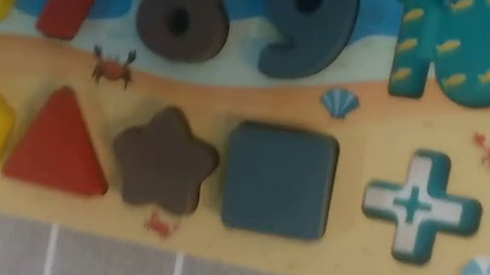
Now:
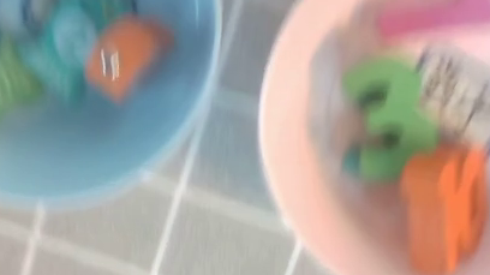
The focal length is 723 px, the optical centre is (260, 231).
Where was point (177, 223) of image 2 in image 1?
out of view
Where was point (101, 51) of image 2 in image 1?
out of view
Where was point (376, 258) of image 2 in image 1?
out of view
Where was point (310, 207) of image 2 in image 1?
out of view
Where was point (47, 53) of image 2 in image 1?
out of view
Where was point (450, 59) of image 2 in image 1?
out of view
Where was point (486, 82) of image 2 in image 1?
out of view
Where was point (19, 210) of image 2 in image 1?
out of view
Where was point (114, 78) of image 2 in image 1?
out of view
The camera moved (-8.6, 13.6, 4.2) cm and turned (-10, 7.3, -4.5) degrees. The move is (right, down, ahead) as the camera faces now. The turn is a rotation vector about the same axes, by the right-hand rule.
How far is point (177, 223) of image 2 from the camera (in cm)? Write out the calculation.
Match in image 1: out of view, so can't triangulate
Depth: about 27.5 cm
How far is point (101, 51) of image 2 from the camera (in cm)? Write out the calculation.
Match in image 1: out of view, so can't triangulate
Depth: about 22.8 cm
